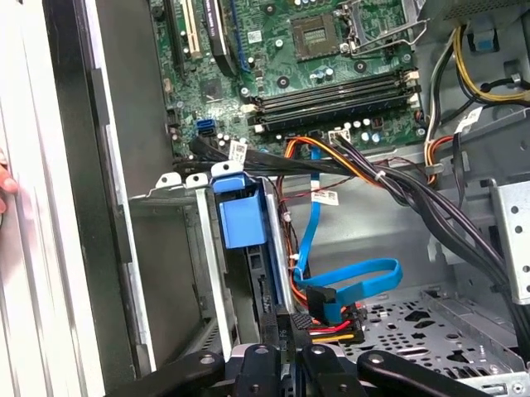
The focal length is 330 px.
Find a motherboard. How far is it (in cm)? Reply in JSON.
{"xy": [260, 72], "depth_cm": 32.3}
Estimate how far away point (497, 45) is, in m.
0.312
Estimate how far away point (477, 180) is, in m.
0.247
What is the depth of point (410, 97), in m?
0.286
